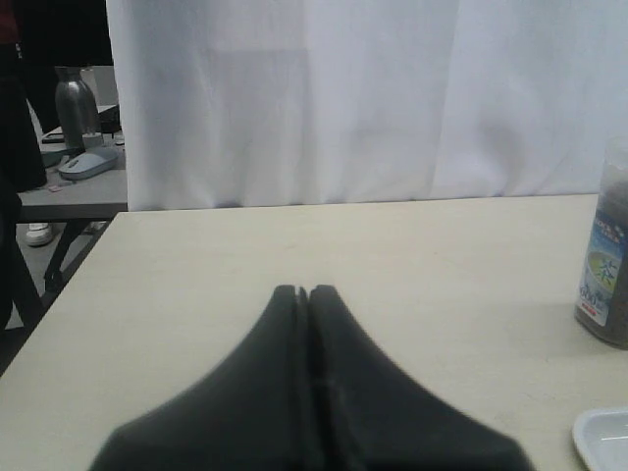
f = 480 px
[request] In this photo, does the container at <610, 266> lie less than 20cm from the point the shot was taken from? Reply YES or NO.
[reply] NO
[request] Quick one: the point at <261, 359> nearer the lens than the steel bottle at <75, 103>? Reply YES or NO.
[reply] YES
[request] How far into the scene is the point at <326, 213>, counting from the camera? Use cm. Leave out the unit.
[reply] 69.5
